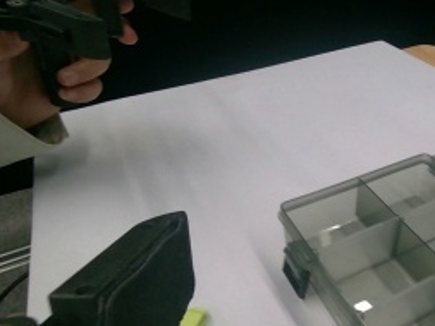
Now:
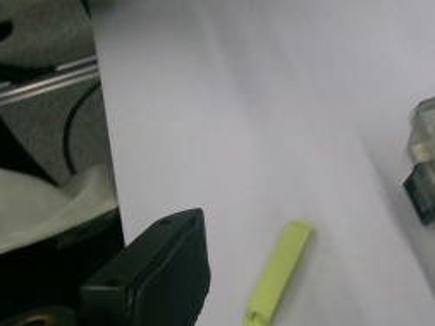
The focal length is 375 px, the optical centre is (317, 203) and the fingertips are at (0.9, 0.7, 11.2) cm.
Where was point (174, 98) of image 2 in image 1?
[97, 231]
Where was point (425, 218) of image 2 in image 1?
[300, 291]
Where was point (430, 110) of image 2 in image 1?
[294, 210]
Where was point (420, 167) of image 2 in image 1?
[288, 248]
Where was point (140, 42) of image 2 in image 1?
[74, 195]
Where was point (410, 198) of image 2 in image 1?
[288, 279]
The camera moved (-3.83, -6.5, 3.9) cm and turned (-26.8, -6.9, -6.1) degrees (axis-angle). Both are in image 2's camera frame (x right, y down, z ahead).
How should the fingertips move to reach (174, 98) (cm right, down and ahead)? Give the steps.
In image 1: (97, 231)
Lens distortion: small
Corrected for the turn = (97, 231) rotated by (26.8, 6.9, 6.1) degrees = (146, 29)
Shift in y = 29 - 98 = -69 px
Pixels from centre = 29 - 203 = -174 px
Depth = (focal length * move down - pixels from centre * move ahead) / shift = (375 * (-6.5) - (-174) * 3.9) / (-69) = (-2437.5 - (-678.6)) / (-69) = -1758.9 / (-69) = 25.5 cm
Right of the camera = (x - centre x) * depth / focal length = (174 - 317) * 25.5 / 375 = -9.7 cm
Down from the camera = (y - centre y) * depth / focal length = (98 - 203) * 25.5 / 375 = -7.1 cm
From the fingertips = (right, down, depth) - fingertips = (-9.7, -7.1, 25.5) - (0.9, 0.7, 11.2) = (-10.6, -7.8, 14.3) cm
Between the fingers? no
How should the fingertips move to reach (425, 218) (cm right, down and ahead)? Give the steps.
In image 1: (300, 291)
Lens distortion: small
Corrected for the turn = (300, 291) rotated by (26.8, 6.9, 6.1) degrees = (346, 113)
Shift in y = 113 - 218 = -105 px
Pixels from centre = 113 - 203 = -90 px
Depth = (focal length * move down - pixels from centre * move ahead) / shift = (375 * (-6.5) - (-90) * 3.9) / (-105) = (-2437.5 - (-351)) / (-105) = -2086.5 / (-105) = 19.9 cm
Right of the camera = (x - centre x) * depth / focal length = (425 - 317) * 19.9 / 375 = 5.7 cm
Down from the camera = (y - centre y) * depth / focal length = (218 - 203) * 19.9 / 375 = 0.8 cm
From the fingertips = (right, down, depth) - fingertips = (5.7, 0.8, 19.9) - (0.9, 0.7, 11.2) = (4.8, 0.1, 8.7) cm
Between the fingers? no
